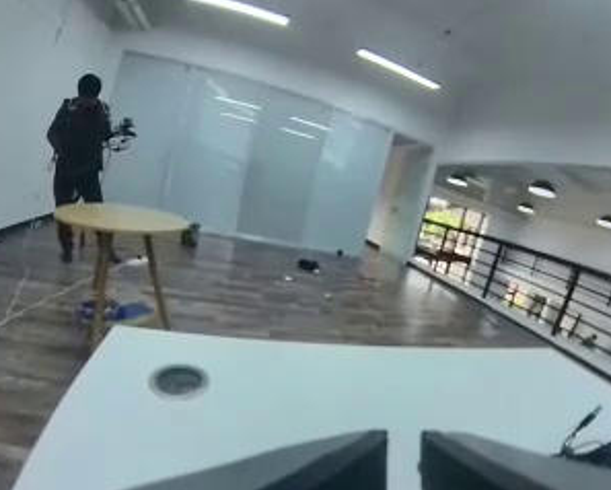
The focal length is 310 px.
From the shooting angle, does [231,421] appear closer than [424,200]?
Yes

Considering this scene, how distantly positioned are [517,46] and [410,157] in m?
2.958

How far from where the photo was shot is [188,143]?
4613 millimetres

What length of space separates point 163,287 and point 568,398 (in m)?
2.687

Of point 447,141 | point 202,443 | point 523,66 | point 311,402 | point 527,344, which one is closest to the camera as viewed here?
point 202,443

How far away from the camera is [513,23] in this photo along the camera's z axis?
291.1 cm

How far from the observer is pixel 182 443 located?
23.8cm

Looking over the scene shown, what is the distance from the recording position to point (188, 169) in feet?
15.344

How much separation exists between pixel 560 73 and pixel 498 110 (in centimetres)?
114.9

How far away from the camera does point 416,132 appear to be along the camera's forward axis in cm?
526.2

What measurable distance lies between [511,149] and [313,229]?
329.5 cm

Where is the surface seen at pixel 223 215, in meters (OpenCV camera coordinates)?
(-1.238, -0.452, 4.878)

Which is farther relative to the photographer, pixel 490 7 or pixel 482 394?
pixel 490 7

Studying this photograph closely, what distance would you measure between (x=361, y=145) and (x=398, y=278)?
7.671 ft

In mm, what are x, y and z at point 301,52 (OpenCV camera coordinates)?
(-197, -2973, 4655)

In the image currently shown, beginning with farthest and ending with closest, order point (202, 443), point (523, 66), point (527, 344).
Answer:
point (523, 66)
point (527, 344)
point (202, 443)

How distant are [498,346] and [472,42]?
4.137 m

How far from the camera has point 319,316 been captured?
2508 millimetres

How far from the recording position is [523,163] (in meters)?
3.577

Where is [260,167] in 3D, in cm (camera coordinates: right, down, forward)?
(-69.9, -116.1, 487.3)

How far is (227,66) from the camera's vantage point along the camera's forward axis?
14.784 ft

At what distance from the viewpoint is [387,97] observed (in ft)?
16.580

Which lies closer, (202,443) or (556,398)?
(202,443)
